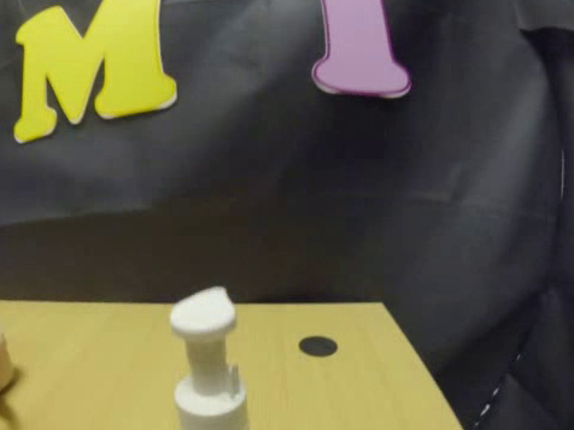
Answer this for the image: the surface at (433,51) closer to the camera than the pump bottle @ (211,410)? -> No
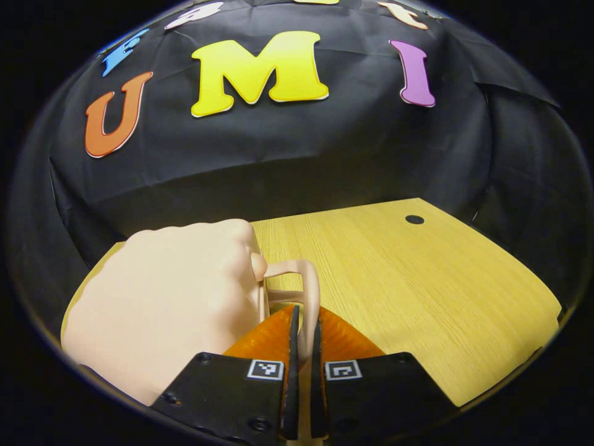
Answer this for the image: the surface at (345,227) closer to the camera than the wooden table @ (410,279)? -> No
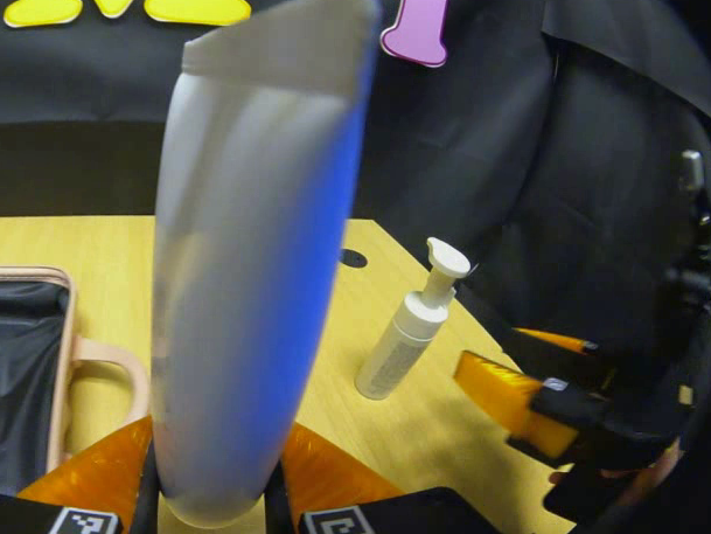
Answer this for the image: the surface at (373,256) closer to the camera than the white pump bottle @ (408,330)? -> No
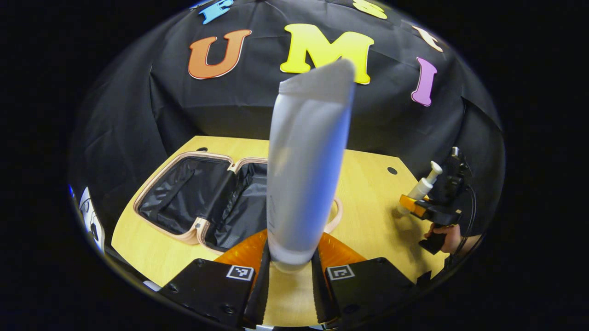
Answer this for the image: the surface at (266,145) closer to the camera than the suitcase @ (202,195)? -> No
